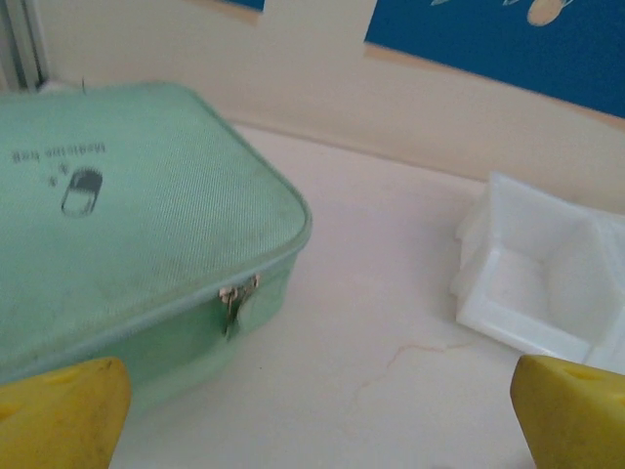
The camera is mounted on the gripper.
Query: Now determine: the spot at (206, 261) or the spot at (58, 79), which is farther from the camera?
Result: The spot at (58, 79)
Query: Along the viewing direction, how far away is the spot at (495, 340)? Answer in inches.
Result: About 13.6 inches
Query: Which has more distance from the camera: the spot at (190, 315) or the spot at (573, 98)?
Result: The spot at (573, 98)
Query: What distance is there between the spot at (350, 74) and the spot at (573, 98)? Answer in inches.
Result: About 11.7 inches
